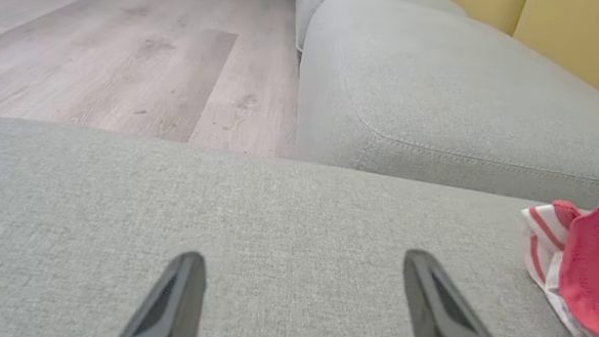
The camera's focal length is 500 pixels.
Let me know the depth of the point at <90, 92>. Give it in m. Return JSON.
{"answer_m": 1.37}
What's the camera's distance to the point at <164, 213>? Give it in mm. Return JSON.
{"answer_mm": 273}
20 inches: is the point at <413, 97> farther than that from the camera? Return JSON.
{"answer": true}
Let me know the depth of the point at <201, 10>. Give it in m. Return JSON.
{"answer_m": 2.56}
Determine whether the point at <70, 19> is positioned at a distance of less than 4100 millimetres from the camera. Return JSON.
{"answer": true}
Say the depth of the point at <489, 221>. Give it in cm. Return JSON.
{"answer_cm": 34}
